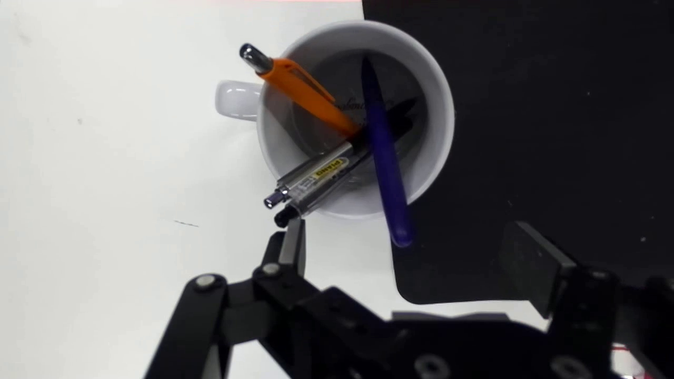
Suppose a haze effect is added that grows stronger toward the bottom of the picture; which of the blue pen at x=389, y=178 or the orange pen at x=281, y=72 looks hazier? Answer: the blue pen
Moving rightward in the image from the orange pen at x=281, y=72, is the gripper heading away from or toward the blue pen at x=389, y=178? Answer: toward
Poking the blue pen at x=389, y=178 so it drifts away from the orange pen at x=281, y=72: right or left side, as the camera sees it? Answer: left
